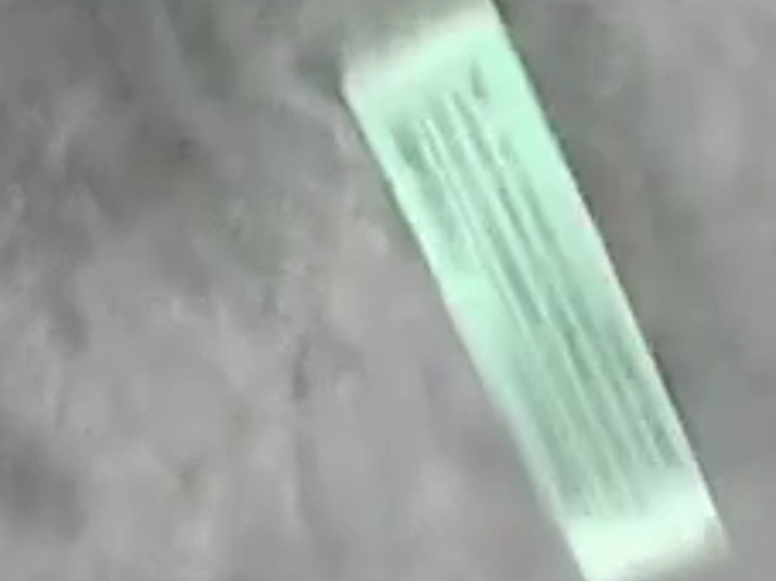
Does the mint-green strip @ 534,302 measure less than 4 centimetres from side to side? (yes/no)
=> Yes
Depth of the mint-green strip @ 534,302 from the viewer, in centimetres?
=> Maybe 16.5 centimetres.
